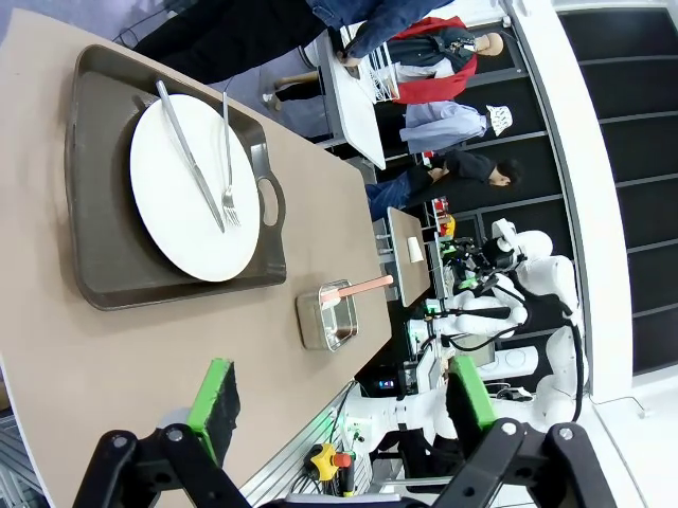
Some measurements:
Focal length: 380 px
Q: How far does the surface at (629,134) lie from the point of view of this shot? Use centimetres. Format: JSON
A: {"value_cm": 291.0}
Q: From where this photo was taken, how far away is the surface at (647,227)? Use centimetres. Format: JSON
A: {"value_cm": 290.5}
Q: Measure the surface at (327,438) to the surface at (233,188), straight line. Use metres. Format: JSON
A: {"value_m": 0.804}
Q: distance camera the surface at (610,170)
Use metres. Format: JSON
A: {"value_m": 3.010}
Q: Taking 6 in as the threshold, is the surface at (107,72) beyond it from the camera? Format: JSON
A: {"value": true}
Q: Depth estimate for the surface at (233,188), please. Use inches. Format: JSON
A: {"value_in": 21.8}
